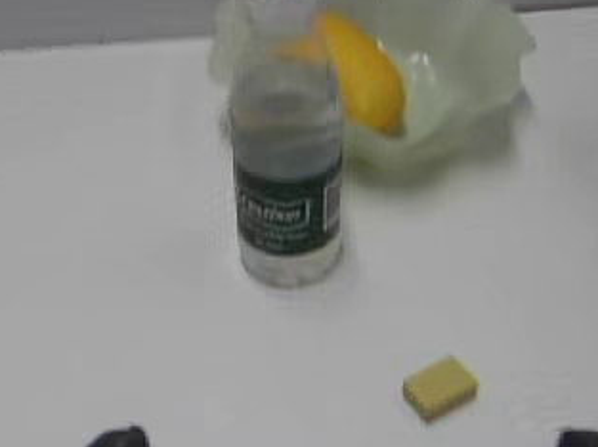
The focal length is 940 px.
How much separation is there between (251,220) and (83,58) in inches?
10.45

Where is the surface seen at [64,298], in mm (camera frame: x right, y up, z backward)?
(-128, -41, -518)

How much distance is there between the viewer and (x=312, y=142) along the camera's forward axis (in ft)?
1.531

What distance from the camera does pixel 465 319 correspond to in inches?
19.91

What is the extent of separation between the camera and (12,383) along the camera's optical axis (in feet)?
1.559

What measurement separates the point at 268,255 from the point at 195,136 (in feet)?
0.493

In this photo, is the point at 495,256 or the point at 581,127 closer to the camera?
the point at 495,256

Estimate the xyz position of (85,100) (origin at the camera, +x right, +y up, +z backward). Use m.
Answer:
(-0.148, 0.085, -0.659)

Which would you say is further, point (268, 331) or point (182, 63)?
point (182, 63)

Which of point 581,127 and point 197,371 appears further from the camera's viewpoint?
point 581,127

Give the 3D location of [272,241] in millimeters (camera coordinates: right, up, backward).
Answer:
(-14, -10, -500)

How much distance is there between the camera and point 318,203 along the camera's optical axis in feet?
1.601

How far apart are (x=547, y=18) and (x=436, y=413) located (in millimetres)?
408

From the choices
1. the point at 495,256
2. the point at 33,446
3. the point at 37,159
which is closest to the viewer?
the point at 33,446

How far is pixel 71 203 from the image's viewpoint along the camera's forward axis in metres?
0.577

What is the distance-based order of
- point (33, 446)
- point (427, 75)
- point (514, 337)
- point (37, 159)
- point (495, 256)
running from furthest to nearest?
point (427, 75), point (37, 159), point (495, 256), point (514, 337), point (33, 446)

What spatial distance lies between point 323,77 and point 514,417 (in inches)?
7.57

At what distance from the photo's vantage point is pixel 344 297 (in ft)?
1.703

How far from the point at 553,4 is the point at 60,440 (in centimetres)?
51.8

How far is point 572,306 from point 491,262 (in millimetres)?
52

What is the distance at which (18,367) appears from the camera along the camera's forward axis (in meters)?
0.482

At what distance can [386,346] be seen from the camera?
1.615 ft

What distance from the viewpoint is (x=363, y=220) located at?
0.566 m
